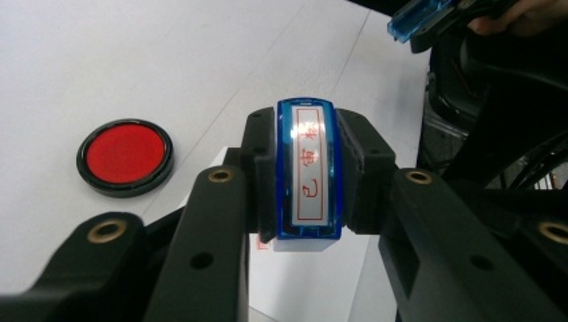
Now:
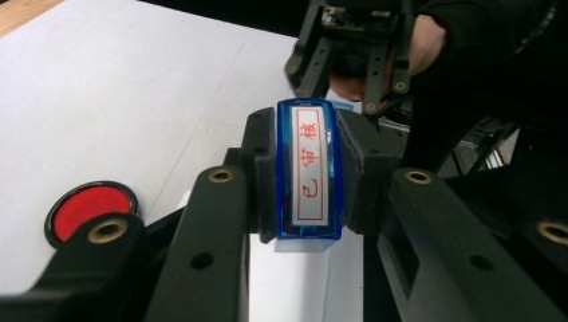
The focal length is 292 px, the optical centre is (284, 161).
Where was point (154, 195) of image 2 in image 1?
[191, 144]
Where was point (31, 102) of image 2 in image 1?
[81, 28]
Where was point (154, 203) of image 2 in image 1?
[189, 152]
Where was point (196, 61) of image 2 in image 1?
[252, 13]
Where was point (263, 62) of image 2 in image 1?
[323, 26]
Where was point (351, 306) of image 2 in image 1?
[383, 305]
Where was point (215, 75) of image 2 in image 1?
[270, 32]
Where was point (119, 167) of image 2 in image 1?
[159, 109]
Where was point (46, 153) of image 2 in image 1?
[88, 82]
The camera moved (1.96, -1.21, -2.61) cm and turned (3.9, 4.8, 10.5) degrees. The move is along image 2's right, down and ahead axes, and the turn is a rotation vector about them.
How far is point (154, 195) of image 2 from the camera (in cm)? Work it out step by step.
Match in image 1: (191, 144)
Lens distortion: small
With the camera's turn undone = (191, 144) rotated by (-3.9, -4.8, -10.5) degrees = (164, 184)
Parallax in y = 184 − 195 = -11 px
Pixels from centre = 184 − 161 = 23 px
Depth = (focal length × move down − pixels from centre × move ahead) ÷ parallax = (292 × (-1.21) − 23 × (-2.61)) ÷ (-11) = (-353.32 − (-60.03)) ÷ (-11) = -293.29 ÷ (-11) = 26.7 cm
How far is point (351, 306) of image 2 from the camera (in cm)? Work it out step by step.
Match in image 1: (383, 305)
Lens distortion: small
With the camera's turn undone = (383, 305) rotated by (-3.9, -4.8, -10.5) degrees = (386, 307)
Parallax in x = 386 − 351 = 35 px
Pixels from centre = 386 − 284 = 102 px
Depth = (focal length × move right − pixels from centre × move ahead) ÷ parallax = (292 × 1.96 − 102 × (-2.61)) ÷ 35 = (572.32 − (-266.22)) ÷ 35 = 838.54 ÷ 35 = 24.0 cm
